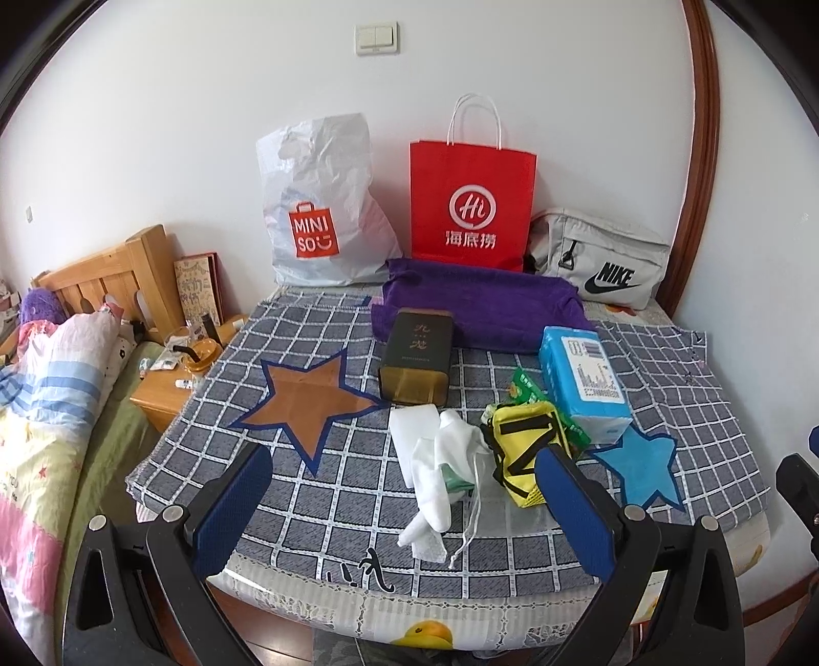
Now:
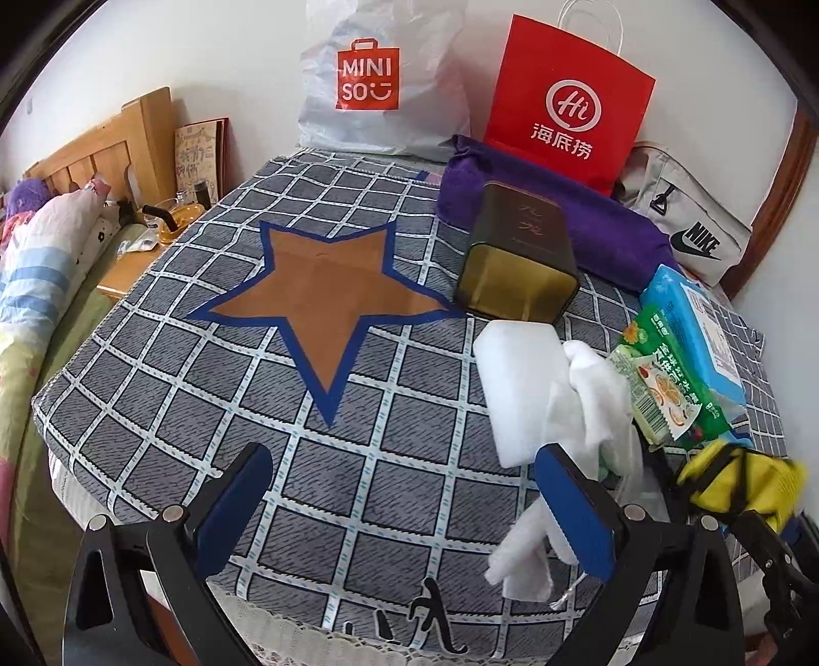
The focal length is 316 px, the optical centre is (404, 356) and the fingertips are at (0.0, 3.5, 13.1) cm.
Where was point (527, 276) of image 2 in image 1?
[424, 375]
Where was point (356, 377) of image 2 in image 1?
[326, 450]
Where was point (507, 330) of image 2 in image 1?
[403, 413]
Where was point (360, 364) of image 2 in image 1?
[328, 443]
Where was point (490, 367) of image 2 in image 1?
[395, 436]
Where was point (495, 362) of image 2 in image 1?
[396, 433]
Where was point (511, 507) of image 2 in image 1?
[415, 509]
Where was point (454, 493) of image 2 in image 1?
[382, 503]
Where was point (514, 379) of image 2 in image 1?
[405, 440]
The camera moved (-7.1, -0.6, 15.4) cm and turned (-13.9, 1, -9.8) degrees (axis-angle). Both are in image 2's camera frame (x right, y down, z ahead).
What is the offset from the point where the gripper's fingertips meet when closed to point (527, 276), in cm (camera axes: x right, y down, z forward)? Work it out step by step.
Same point in image 1: (424, 375)
Lens distortion: too large to triangulate
Depth by eye ≈ 19.2 cm
Right of the camera ≈ 8.1 cm
Down from the camera ≈ -5.2 cm
From the fingertips = (right, down, depth) − fingertips = (8.1, -5.2, 19.2) − (0.0, 3.5, 13.1) = (8.1, -8.7, 6.1) cm
Is that point where the fingertips would close? no
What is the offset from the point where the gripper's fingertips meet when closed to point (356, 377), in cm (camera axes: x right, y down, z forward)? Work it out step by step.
Same point in image 1: (326, 450)
Lens distortion: too large to triangulate
Depth by eye ≈ 18.3 cm
Right of the camera = (x − centre x) × depth / focal length = (356 − 404) × 18.3 / 316 = -2.8 cm
Down from the camera = (y − centre y) × depth / focal length = (377 − 356) × 18.3 / 316 = 1.2 cm
From the fingertips = (right, down, depth) − fingertips = (-2.8, 1.2, 18.3) − (0.0, 3.5, 13.1) = (-2.8, -2.3, 5.2) cm
Is that point where the fingertips would close? no
